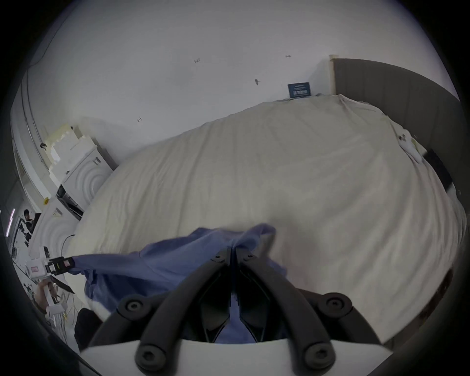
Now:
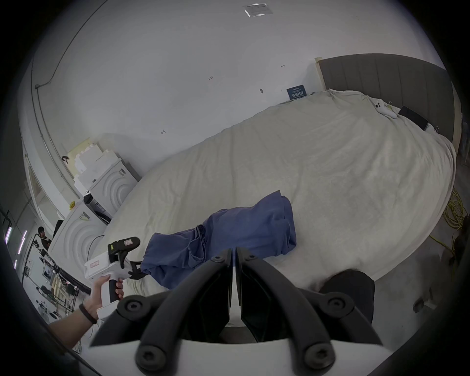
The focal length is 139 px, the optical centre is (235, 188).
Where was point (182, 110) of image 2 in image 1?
[162, 96]
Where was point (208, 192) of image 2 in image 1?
[153, 231]
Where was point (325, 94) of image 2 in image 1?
[334, 100]
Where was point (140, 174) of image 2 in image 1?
[117, 162]
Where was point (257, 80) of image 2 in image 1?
[253, 68]
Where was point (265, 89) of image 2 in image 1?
[261, 80]
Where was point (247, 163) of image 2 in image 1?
[204, 199]
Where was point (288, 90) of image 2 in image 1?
[290, 86]
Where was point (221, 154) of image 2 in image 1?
[183, 168]
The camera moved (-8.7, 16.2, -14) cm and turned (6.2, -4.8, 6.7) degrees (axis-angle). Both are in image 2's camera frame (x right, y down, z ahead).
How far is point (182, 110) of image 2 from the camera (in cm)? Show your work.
Same point in image 1: (162, 96)
Lens distortion: too large to triangulate
Depth ~ 106.7 cm
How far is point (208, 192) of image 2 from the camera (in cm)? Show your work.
Same point in image 1: (153, 231)
Lens distortion: too large to triangulate
Depth ~ 46.6 cm
